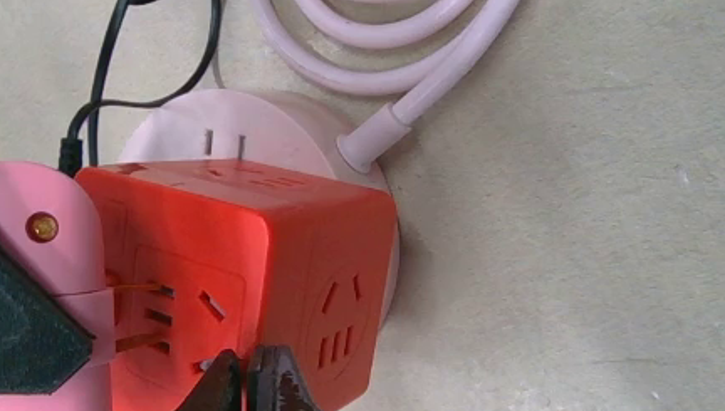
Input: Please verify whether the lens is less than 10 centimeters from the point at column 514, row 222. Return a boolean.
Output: False
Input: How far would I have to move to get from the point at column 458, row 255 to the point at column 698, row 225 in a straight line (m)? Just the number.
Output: 0.064
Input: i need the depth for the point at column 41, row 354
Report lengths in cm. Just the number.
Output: 12.1
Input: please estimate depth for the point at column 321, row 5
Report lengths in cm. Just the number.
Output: 22.7
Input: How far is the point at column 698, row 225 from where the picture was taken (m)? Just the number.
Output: 0.187
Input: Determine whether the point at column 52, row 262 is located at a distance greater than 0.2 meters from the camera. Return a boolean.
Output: False
